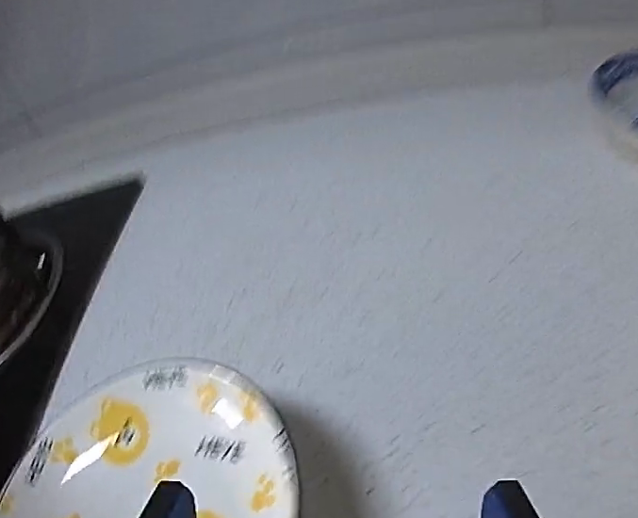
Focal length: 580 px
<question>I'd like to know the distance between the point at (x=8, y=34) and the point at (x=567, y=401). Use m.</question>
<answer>0.648m</answer>
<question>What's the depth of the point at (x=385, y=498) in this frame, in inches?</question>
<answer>10.8in</answer>
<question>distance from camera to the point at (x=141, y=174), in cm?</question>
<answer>59.3cm</answer>
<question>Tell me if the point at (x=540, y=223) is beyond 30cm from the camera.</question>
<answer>yes</answer>
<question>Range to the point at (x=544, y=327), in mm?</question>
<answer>324mm</answer>
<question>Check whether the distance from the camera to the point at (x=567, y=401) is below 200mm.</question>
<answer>no</answer>
